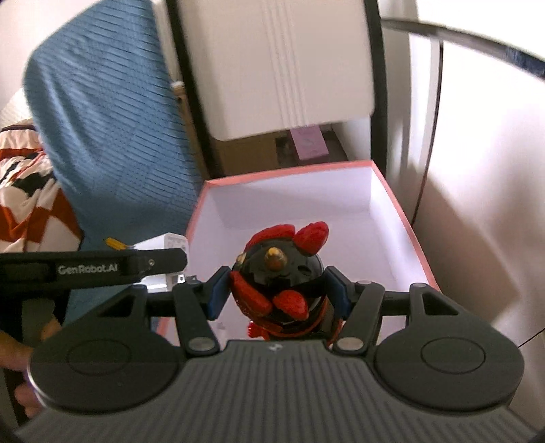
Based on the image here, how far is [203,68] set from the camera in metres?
0.33

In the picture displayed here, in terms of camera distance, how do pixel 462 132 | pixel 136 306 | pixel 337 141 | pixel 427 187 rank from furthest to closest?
pixel 337 141 > pixel 427 187 > pixel 462 132 > pixel 136 306

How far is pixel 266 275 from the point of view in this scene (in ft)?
0.37

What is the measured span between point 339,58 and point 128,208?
510 millimetres

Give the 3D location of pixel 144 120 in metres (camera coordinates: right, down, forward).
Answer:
(-0.234, -0.171, 0.373)

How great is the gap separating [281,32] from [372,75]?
157 millimetres

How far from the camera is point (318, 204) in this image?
453mm

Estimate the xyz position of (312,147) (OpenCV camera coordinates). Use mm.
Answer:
(159, -327, 1132)

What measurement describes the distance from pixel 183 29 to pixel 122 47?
115 mm

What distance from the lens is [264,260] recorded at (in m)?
0.12

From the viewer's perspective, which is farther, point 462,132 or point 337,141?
point 337,141

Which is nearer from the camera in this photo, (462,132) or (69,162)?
(462,132)

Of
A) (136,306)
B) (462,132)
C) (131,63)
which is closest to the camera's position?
(136,306)

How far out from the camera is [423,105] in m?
0.33

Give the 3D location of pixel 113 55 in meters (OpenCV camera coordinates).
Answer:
(-0.283, -0.278, 0.293)

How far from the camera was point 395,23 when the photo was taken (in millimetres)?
317

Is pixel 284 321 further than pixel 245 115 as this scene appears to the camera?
No

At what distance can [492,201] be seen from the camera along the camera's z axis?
233 millimetres

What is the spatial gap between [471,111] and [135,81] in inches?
19.96

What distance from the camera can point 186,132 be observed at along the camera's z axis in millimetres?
422

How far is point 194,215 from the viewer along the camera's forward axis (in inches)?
15.18

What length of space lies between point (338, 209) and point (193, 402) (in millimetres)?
441
